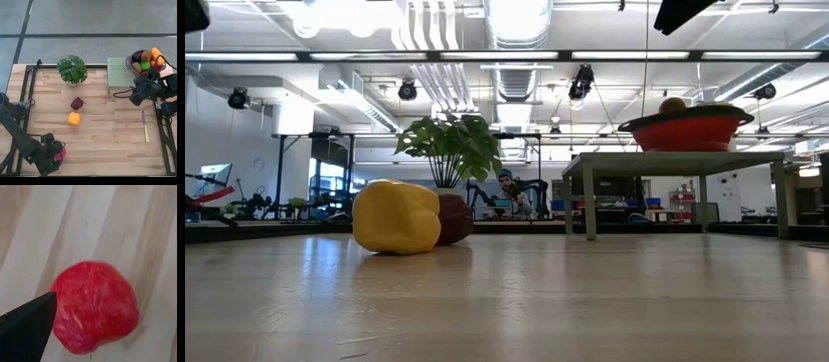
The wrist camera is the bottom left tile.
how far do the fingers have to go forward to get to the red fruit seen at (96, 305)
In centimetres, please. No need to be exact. Along the tool axis, the red fruit seen at (96, 305) sits beyond the tool tip by 2 centimetres.
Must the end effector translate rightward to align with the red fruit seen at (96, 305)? No.
